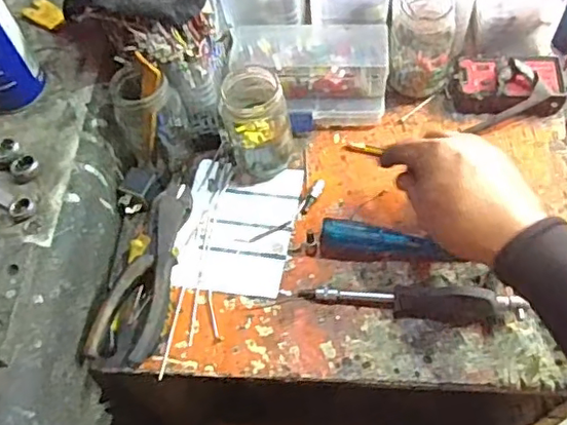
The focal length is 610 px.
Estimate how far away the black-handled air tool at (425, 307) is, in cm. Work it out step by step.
Edge pixels: (295, 295), (526, 310)
Actual span across the view: about 20.1 cm
Span in the image = sqrt((526 - 295)^2 + (310 - 295)^2) = 231 px
Distance = focal length * actual span / span in the image = 610 * 20.1 / 231 = 53.1 cm
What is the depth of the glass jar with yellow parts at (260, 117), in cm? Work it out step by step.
Edge pixels: (239, 68), (272, 177)
Actual span across the view: about 10.9 cm
Span in the image = sqrt((272 - 239)^2 + (177 - 68)^2) = 114 px
Distance = focal length * actual span / span in the image = 610 * 10.9 / 114 = 58.3 cm
